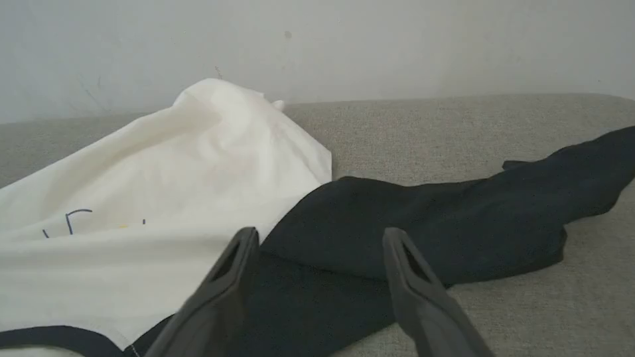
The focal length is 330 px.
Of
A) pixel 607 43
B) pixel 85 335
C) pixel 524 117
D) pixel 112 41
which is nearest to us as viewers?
pixel 85 335

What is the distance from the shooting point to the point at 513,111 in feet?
1.15

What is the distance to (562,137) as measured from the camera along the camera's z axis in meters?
0.30

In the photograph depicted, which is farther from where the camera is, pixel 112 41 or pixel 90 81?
pixel 90 81

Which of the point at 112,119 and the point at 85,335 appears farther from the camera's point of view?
the point at 112,119

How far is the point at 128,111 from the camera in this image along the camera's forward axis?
0.62 metres

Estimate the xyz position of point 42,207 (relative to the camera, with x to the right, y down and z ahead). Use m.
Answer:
(-0.222, 0.023, 0.260)

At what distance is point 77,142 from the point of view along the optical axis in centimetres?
39.3

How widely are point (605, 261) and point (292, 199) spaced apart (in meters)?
0.21

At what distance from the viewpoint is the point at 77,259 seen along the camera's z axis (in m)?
0.23

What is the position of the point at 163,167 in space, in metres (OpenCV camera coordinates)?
(-0.129, -0.009, 0.275)

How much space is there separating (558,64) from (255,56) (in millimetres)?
436

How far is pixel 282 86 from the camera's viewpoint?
537mm

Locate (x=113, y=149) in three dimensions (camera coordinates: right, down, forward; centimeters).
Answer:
(-17.1, -2.4, 27.6)

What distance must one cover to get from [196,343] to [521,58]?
535mm

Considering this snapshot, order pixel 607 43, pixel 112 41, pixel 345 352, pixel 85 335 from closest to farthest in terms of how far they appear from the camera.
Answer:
pixel 345 352 < pixel 85 335 < pixel 607 43 < pixel 112 41

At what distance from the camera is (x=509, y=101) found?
36.9 cm

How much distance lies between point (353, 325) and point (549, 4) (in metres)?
0.46

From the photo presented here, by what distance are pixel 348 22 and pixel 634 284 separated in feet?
1.35

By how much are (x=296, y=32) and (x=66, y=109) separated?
1.604 feet

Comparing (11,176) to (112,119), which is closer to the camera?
(11,176)

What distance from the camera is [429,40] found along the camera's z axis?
0.46 metres

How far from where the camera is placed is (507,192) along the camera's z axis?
0.712 feet
